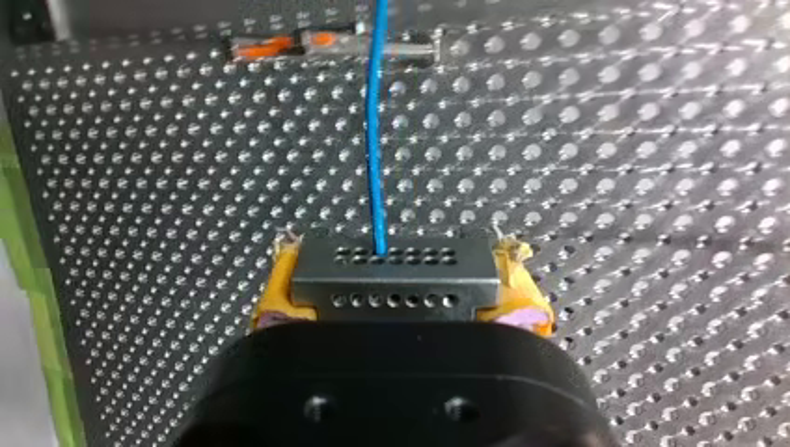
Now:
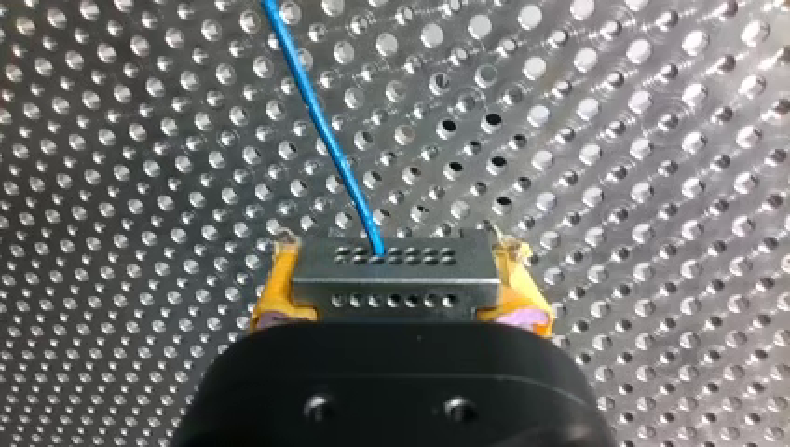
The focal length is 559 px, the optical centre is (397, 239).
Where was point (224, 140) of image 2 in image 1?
hidden
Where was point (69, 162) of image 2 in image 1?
hidden
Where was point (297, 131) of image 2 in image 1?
hidden
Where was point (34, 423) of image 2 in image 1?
out of view
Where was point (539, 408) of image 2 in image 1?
on the gripper
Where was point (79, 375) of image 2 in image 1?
out of view
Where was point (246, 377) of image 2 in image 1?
on the gripper
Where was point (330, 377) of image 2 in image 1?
on the gripper
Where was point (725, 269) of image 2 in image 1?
out of view
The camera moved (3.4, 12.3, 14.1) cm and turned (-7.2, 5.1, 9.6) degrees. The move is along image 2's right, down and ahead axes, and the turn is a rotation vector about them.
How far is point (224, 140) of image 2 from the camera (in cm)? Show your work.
In image 1: hidden, so can't triangulate
Estimated depth ≈ 31.3 cm
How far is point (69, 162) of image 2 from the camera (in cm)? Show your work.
In image 1: hidden, so can't triangulate
Estimated depth ≈ 34.4 cm
